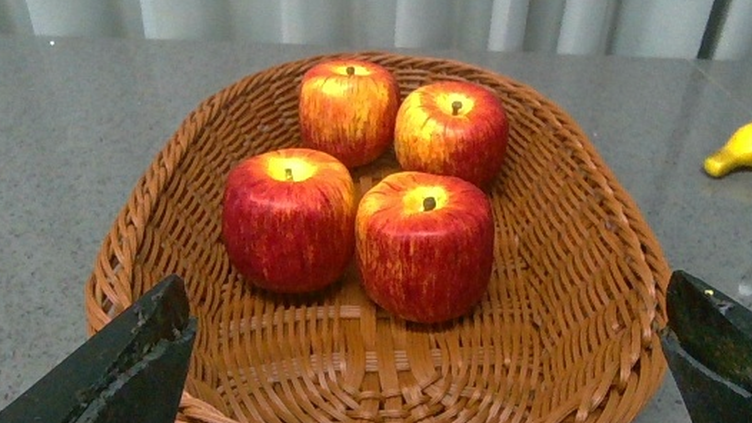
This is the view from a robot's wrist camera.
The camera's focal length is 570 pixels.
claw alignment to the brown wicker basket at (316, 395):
left 1.2 in; down 5.4 in
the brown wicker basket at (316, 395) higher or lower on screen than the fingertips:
lower
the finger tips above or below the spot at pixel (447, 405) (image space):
above
